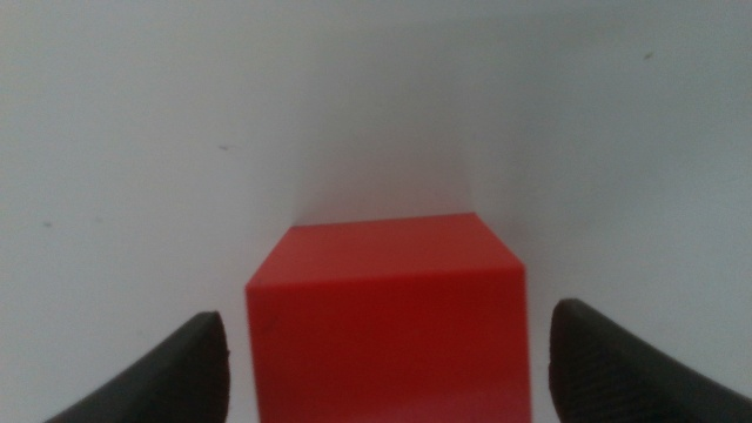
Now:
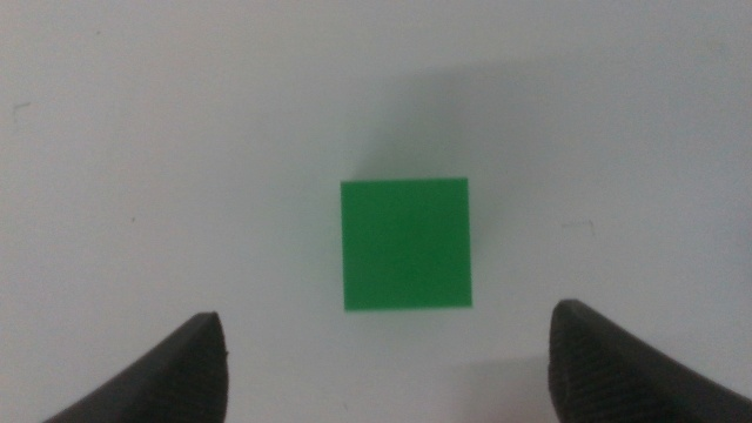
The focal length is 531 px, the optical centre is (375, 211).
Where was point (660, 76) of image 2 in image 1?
out of view
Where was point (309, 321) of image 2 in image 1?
out of view
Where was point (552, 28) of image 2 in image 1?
out of view
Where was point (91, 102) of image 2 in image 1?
out of view
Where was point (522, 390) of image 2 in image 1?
out of view
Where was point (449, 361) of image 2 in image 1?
out of view
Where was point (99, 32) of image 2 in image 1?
out of view
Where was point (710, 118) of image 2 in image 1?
out of view
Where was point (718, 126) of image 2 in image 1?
out of view
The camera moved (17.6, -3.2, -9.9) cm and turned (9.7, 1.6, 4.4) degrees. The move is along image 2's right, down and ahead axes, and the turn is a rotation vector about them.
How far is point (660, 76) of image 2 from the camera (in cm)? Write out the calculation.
In image 1: out of view, so can't triangulate
Depth by eye ≈ 25.5 cm
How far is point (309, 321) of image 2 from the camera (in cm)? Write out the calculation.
In image 1: out of view, so can't triangulate
Depth by eye ≈ 24.9 cm
